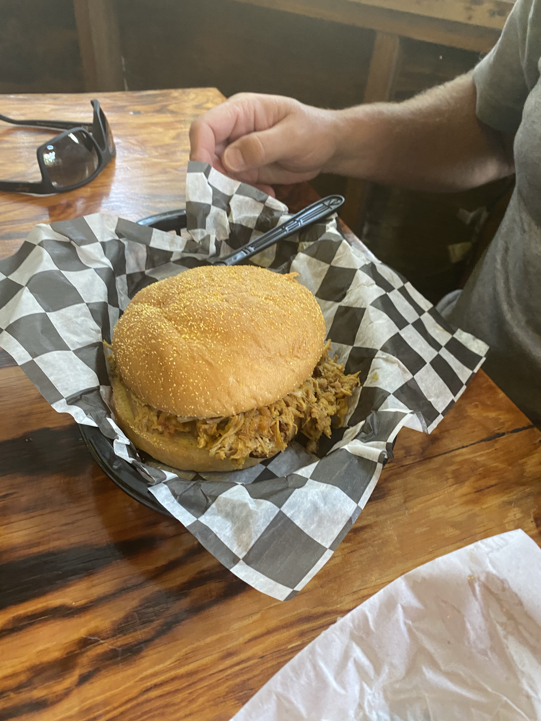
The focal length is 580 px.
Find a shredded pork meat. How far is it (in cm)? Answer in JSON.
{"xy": [263, 421], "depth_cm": 31.6}
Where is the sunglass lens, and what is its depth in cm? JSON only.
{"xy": [71, 159], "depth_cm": 48.6}
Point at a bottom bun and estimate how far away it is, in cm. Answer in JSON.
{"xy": [168, 445], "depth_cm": 31.1}
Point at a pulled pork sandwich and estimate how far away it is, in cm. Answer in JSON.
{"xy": [226, 369], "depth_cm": 30.3}
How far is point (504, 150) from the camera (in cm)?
53.9
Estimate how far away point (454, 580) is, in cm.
27.0
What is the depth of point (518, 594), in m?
0.263
